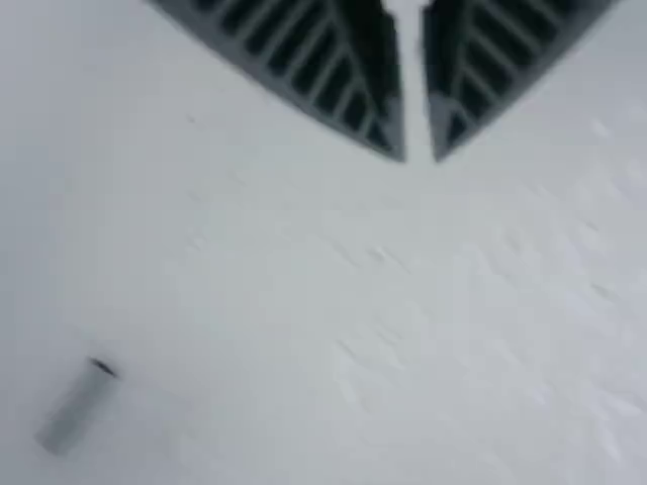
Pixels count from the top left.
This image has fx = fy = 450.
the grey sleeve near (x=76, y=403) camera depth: 0.241 m
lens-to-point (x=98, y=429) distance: 0.243 m
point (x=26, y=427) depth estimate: 0.241 m
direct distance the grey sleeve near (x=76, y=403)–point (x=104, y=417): 0.016 m
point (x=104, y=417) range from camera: 0.243 m
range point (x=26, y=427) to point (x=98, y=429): 0.038 m
